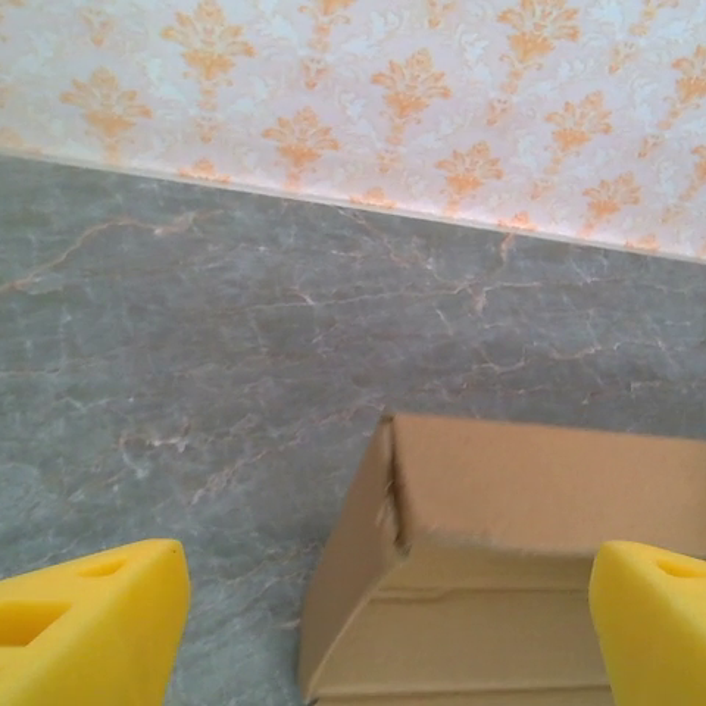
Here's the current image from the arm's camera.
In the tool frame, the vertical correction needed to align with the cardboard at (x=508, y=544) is 6cm down.
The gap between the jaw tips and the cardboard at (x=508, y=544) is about 9cm.
